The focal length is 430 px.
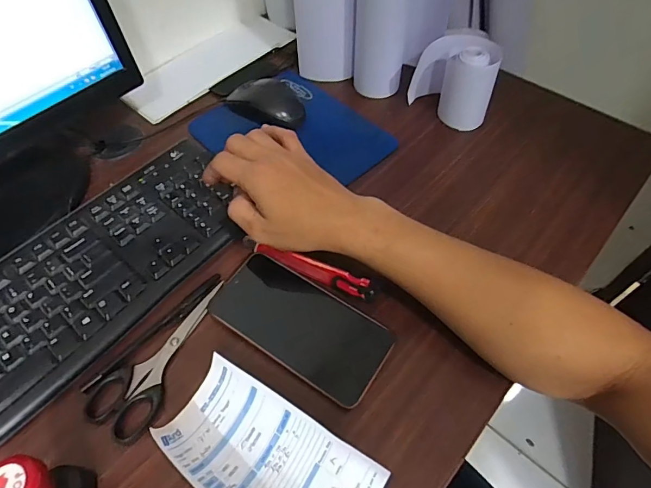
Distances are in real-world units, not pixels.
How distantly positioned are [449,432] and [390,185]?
26.5 cm

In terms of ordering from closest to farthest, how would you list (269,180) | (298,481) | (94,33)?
(298,481), (269,180), (94,33)

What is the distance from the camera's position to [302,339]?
0.823 m

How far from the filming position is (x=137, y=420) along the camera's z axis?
0.344 metres

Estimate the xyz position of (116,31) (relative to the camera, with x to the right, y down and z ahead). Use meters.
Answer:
(-0.210, -0.213, 0.428)

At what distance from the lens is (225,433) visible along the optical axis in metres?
0.340

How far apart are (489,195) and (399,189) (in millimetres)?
99

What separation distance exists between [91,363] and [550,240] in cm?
44.6

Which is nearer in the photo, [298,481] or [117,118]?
[298,481]

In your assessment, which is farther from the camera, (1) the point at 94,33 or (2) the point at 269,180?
(1) the point at 94,33

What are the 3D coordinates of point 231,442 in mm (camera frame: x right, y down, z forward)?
(-74, 156, 335)

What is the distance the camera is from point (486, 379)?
1.191 feet

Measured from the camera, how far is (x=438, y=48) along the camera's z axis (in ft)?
1.619

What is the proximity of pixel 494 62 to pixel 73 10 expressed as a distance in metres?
0.431

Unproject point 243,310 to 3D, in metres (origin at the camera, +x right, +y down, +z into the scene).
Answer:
(-0.159, 0.129, 0.824)

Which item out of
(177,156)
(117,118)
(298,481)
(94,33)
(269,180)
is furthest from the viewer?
(117,118)

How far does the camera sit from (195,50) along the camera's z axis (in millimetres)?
630

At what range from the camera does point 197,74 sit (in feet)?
1.960

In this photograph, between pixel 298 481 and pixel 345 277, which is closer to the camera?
pixel 298 481

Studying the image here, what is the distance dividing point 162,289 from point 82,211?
5.58 inches

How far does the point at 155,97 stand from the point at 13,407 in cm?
40.5

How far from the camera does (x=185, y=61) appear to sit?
0.615 meters

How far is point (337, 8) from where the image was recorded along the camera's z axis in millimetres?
518
